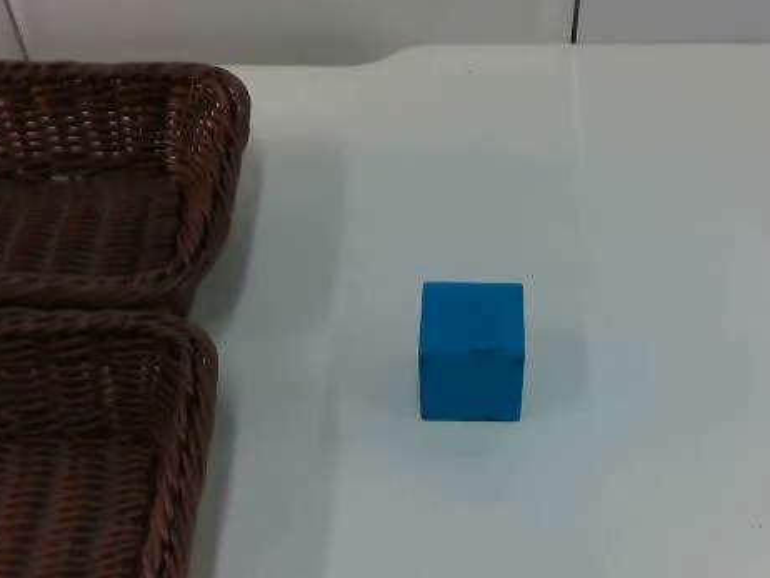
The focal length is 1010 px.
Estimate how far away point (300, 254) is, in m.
0.581
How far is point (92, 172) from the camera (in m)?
0.601
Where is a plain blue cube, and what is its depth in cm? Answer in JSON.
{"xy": [469, 320], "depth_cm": 47.5}
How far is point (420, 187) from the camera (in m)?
0.620
